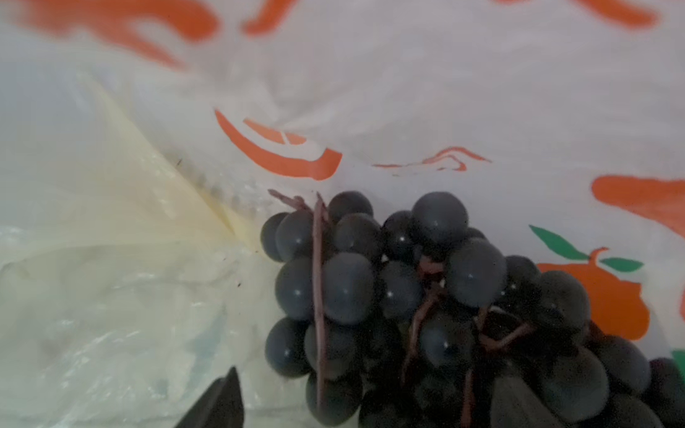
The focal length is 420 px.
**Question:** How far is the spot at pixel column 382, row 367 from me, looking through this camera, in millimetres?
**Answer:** It's roughly 136 mm from the lens.

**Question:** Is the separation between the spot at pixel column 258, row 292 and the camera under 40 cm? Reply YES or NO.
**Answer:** YES

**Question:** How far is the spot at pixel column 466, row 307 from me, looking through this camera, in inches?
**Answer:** That's 4.9 in.

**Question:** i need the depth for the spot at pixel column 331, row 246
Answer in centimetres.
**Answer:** Roughly 12.9 cm from the viewpoint.

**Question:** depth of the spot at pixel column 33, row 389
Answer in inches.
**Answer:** Close to 6.4 in.

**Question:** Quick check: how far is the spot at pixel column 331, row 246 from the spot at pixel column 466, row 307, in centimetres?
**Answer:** About 4.4 cm.

